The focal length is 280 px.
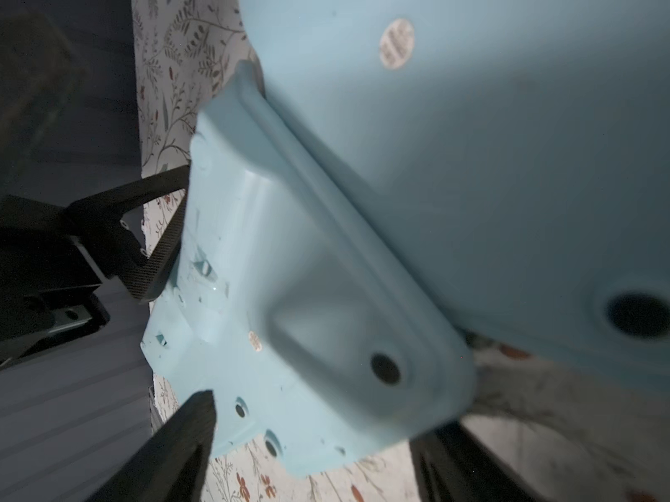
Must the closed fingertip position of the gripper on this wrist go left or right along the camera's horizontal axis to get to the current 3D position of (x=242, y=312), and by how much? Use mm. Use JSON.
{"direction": "left", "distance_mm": 30}

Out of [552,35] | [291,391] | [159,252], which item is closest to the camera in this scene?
[552,35]

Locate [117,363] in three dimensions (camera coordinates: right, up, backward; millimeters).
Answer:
(-309, -149, -377)

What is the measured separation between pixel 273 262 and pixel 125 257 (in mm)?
115

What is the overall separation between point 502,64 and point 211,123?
76mm

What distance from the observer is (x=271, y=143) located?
0.267 ft

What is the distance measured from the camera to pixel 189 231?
11.7 cm

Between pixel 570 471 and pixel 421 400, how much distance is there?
0.119 ft

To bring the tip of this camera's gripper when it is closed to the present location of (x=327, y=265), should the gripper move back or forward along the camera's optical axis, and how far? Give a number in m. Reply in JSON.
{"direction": "back", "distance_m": 0.018}

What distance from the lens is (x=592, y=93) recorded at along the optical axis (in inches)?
1.77

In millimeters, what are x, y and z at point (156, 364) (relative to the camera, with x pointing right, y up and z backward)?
(-143, -84, -215)

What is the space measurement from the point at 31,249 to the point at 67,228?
1.06 inches

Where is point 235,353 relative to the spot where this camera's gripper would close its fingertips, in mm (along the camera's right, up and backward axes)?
(-40, 4, -34)

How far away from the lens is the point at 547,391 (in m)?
0.072

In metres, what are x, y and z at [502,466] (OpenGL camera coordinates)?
(0.036, -0.044, -0.066)

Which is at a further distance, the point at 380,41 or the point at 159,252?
the point at 159,252

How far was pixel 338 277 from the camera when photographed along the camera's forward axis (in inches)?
3.04

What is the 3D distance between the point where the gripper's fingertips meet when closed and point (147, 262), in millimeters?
124

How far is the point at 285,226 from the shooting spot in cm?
8.2

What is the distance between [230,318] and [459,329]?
9.0 cm

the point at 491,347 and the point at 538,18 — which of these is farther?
the point at 491,347

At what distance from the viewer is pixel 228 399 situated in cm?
15.8

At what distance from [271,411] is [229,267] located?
0.219 feet

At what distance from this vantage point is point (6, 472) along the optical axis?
32.1cm

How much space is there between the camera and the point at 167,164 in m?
0.236

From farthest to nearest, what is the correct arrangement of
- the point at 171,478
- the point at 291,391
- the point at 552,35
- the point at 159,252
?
the point at 159,252
the point at 291,391
the point at 171,478
the point at 552,35
